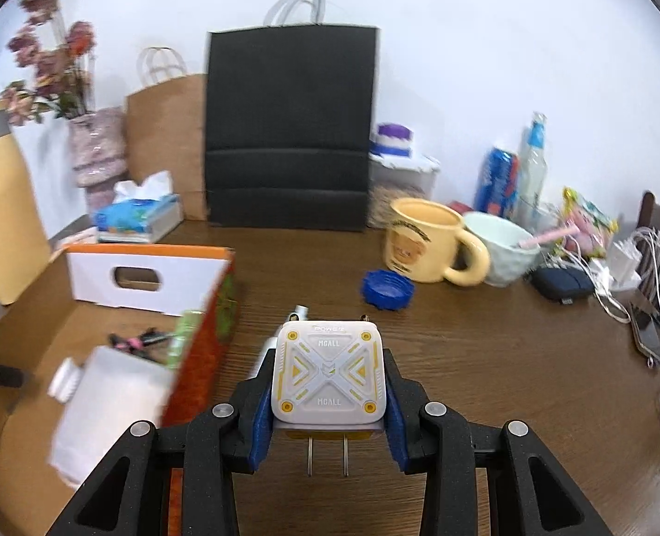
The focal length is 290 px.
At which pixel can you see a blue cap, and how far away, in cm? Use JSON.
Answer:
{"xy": [388, 290], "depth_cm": 28.9}

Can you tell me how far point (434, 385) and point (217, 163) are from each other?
40.7cm

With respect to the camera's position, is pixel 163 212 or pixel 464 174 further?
pixel 464 174

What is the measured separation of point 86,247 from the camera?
0.23m

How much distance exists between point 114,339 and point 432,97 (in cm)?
58.1

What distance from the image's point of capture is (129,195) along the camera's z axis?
398mm

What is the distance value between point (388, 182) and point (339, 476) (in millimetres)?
390

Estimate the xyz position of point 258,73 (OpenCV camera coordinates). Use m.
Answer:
(-0.100, -0.279, 0.329)

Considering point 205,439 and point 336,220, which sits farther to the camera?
point 336,220

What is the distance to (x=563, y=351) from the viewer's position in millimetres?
236

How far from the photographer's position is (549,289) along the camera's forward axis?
315 millimetres

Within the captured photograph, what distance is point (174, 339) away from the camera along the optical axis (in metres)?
0.19

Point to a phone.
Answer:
[647, 333]

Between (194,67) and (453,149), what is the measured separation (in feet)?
1.70

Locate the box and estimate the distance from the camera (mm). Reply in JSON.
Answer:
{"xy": [148, 273], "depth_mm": 248}

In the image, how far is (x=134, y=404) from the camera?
10.7 centimetres

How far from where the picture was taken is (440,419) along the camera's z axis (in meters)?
0.07

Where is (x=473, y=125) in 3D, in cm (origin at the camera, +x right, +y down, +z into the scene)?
(27.2, -27.5, 44.8)

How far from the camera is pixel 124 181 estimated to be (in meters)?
0.45

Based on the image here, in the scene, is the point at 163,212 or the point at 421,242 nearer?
the point at 421,242

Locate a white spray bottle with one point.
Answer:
(268, 342)
